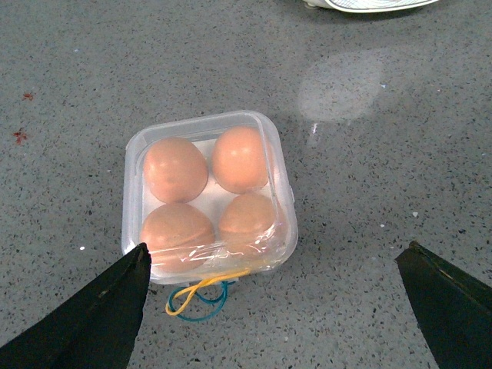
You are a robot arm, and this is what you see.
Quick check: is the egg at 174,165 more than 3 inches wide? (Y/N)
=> N
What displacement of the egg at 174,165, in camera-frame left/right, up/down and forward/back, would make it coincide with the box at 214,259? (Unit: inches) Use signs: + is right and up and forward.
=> 1.0, -2.1, -0.5
